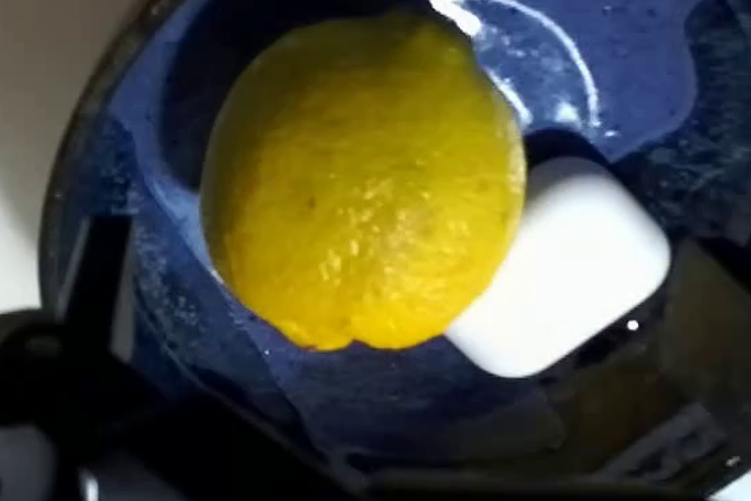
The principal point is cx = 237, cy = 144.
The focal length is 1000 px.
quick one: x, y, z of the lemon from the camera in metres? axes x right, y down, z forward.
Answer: 0.027, 0.005, 0.196
